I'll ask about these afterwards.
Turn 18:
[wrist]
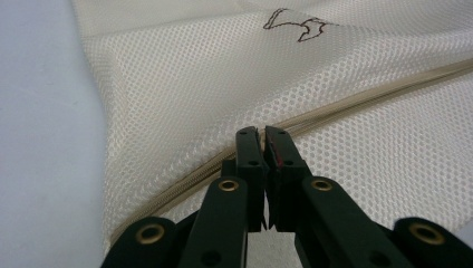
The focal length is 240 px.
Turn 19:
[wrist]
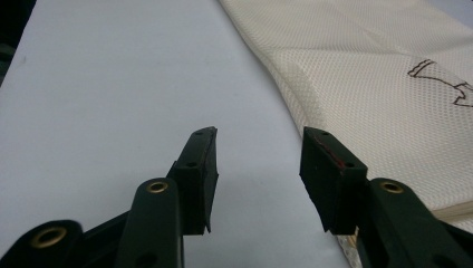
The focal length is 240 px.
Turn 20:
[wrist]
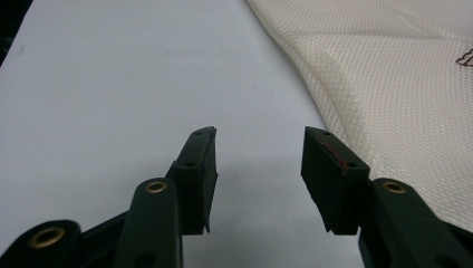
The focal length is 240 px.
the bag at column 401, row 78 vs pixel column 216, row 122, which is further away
bag at column 401, row 78
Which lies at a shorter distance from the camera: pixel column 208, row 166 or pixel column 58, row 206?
pixel column 208, row 166
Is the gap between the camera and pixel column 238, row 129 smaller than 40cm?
Yes.
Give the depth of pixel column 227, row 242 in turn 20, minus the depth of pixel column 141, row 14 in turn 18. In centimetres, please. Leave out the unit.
-14.6
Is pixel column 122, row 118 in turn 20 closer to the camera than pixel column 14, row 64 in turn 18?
Yes.
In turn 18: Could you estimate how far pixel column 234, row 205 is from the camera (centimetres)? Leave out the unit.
6.4
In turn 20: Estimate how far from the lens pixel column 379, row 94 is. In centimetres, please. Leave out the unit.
19.7
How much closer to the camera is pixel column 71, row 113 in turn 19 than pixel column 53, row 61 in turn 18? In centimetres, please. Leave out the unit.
4.2
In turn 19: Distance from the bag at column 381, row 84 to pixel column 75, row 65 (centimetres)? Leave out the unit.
29.8
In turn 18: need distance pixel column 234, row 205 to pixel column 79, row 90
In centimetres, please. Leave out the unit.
20.1
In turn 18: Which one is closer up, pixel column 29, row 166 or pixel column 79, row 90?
pixel column 29, row 166
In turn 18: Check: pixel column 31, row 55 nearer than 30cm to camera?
Yes.
